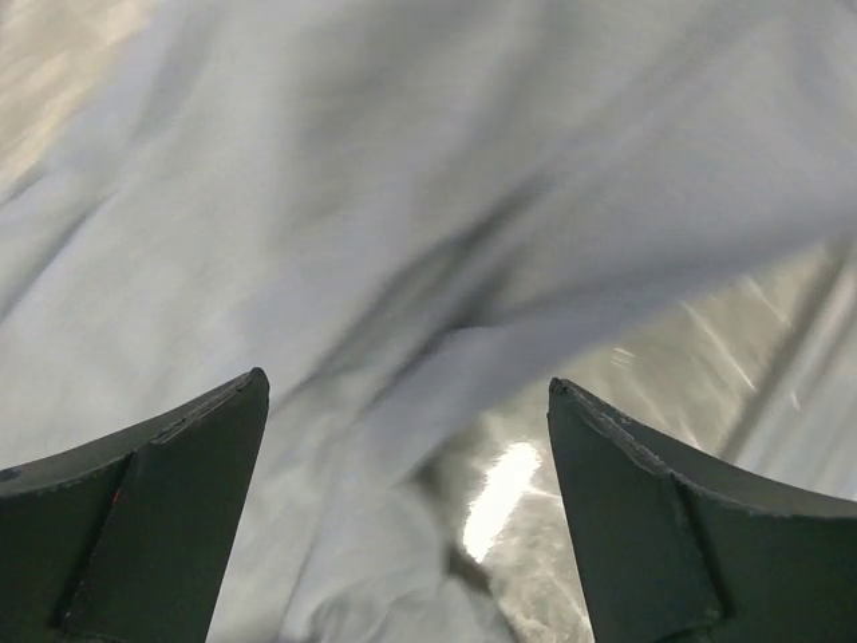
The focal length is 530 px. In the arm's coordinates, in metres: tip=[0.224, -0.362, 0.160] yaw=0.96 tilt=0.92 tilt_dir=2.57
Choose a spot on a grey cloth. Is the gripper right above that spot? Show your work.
Grey cloth: pixel (394, 204)
Going straight down, the gripper lands at: (430, 366)
Error right in the image ≈ -0.022 m
Error up in the image ≈ 0.092 m
Image right, in the arm's axes = (cos(yaw), sin(yaw)) = (cos(0.96), sin(0.96)) = (0.574, 0.819)
Image up, in the arm's axes = (-sin(yaw), cos(yaw)) = (-0.819, 0.574)
Move = error right * image right + error up * image up = -0.022 * (0.574, 0.819) + 0.092 * (-0.819, 0.574) = (-0.088, 0.035) m
Target = tip + move = (0.224, -0.362) + (-0.088, 0.035) = (0.136, -0.327) m
Distance to move = sqrt((-0.088)^2 + 0.035^2) = 0.095 m
Lined up (within 0.02 m)? 0.095 >= 0.02, so no
